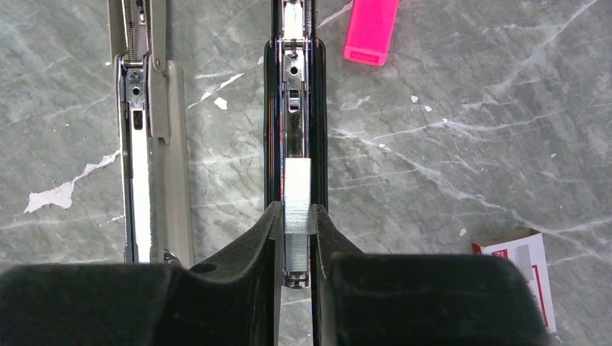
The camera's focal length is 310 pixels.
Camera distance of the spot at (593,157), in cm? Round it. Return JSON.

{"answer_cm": 20}

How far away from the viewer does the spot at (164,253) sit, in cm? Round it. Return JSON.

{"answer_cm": 20}

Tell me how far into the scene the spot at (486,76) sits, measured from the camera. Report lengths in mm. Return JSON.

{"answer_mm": 194}

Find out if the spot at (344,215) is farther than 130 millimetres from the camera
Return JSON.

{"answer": true}

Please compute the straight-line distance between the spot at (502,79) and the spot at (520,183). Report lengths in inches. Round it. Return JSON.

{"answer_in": 3}

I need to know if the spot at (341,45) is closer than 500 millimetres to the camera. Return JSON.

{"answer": true}

